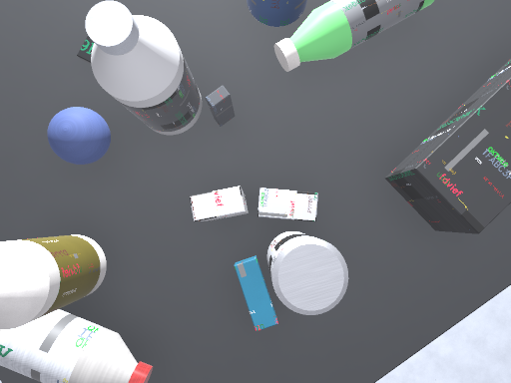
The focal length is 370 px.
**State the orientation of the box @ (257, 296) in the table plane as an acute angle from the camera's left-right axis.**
71 deg

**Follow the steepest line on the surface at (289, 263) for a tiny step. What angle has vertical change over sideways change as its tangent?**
0 deg

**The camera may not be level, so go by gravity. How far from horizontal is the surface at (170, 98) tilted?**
90 deg

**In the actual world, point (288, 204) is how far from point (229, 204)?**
6 centimeters

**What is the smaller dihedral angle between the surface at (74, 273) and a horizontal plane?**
90 deg

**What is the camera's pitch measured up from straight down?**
4 deg

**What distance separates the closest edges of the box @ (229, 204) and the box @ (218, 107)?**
8 centimeters

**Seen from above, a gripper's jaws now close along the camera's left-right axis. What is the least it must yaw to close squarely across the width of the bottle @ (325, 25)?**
64 deg

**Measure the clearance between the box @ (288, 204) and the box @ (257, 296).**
4 centimeters

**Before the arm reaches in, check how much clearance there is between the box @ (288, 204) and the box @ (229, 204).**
1 centimeter

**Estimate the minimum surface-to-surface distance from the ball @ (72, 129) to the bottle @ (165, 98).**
3 centimeters

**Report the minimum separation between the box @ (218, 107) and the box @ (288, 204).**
8 centimeters

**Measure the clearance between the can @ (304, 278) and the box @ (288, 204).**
1 centimeter

